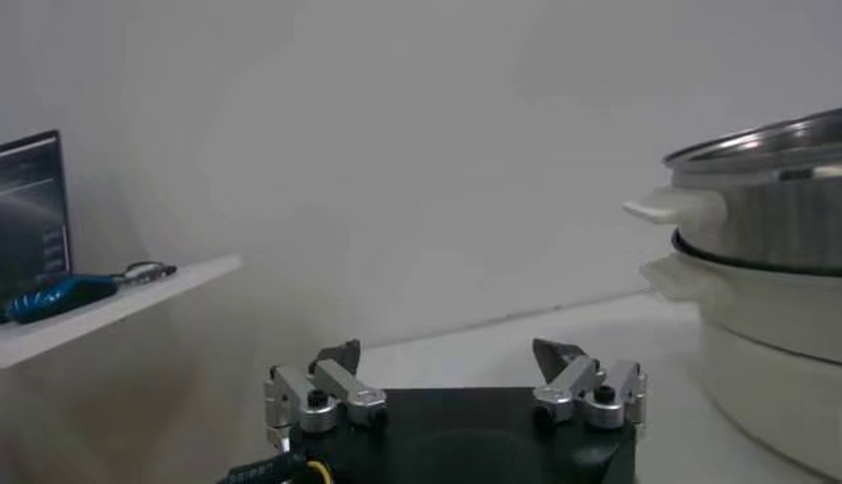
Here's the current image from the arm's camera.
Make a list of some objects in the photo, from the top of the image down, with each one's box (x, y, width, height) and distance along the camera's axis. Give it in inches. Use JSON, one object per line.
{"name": "white electric steamer pot", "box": [624, 109, 218, 370], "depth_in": 10.4}
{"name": "blue computer mouse", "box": [5, 275, 113, 49], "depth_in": 16.6}

